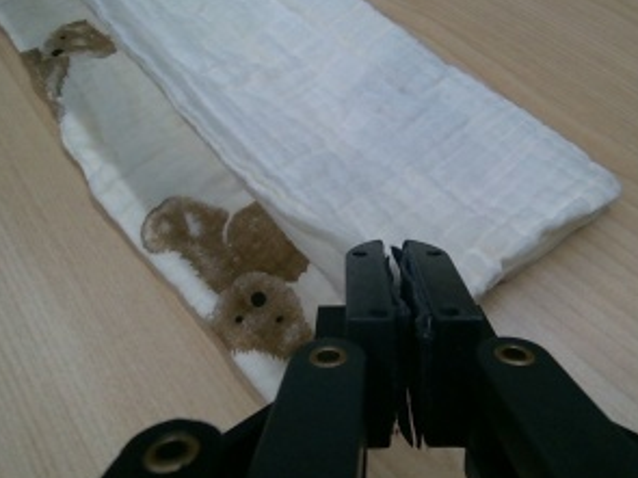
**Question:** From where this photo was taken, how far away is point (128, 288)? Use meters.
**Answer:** Point (128, 288) sits about 0.16 meters away.

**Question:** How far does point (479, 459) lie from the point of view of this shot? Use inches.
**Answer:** I'd say 3 inches.

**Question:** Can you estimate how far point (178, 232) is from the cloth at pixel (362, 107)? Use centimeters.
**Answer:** approx 9 centimeters

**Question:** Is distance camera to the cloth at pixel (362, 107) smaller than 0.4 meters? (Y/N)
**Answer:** Y

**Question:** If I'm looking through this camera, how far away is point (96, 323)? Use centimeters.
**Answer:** About 16 centimeters.

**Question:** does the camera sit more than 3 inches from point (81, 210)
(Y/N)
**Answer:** Y

